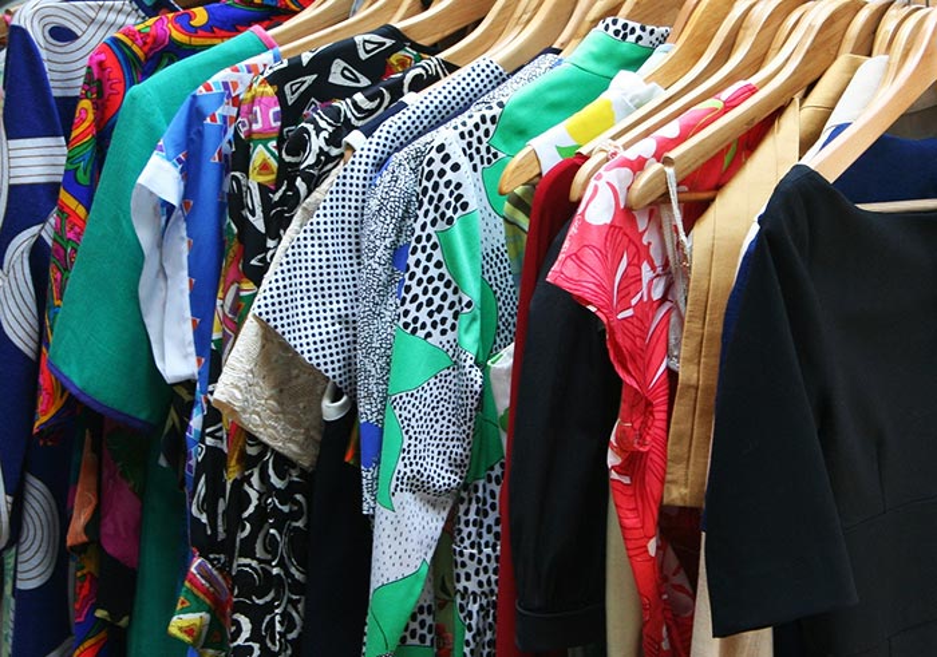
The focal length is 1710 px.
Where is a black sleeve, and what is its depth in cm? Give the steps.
Position in the image: (774, 446)
Endpoints: (770, 622), (782, 185)
Apparent size = √((782 - 770)² + (622 - 185)²) = 437 px
Real size ≈ 30.1 cm
Depth = focal length · real size / apparent size = 1710 · 30.1 / 437 = 117.8 cm
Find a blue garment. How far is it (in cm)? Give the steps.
Position in the image: (188, 230)
Endpoints: (188, 487), (212, 78)
Apparent size = √((212 - 188)² + (487 - 78)²) = 410 px
Real size ≈ 38.5 cm
Depth = focal length · real size / apparent size = 1710 · 38.5 / 410 = 160.6 cm
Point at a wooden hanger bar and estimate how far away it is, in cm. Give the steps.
Position in the image: (888, 97)
Endpoints: (827, 179), (936, 11)
Apparent size = √((936 - 827)² + (179 - 11)²) = 200 px
Real size ≈ 15.6 cm
Depth = focal length · real size / apparent size = 1710 · 15.6 / 200 = 133.4 cm
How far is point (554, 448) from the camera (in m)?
1.29
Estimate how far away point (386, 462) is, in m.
1.40
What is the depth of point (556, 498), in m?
1.29
